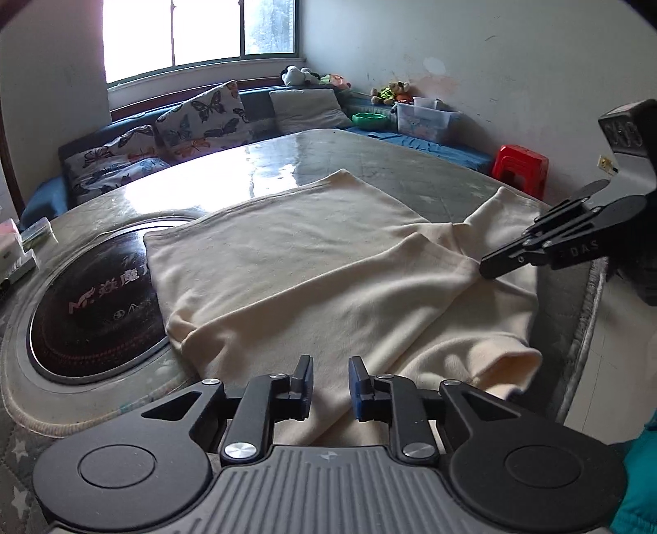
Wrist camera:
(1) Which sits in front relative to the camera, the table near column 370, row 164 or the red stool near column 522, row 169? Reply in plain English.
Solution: Between the table near column 370, row 164 and the red stool near column 522, row 169, the one closer to the camera is the table.
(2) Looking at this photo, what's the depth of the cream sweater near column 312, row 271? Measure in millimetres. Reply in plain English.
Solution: Measured from the camera, the cream sweater near column 312, row 271 is 266 mm away.
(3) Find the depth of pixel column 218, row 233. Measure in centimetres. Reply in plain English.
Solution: Pixel column 218, row 233 lies at roughly 32.0 cm from the camera.
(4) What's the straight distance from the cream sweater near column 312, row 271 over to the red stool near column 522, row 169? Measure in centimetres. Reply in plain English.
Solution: Measured point to point, the cream sweater near column 312, row 271 and the red stool near column 522, row 169 are 181.9 cm apart.
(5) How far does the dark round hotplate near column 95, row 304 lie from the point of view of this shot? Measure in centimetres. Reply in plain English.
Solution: From the lens, the dark round hotplate near column 95, row 304 is about 24.1 cm away.
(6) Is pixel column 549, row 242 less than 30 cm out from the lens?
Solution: yep
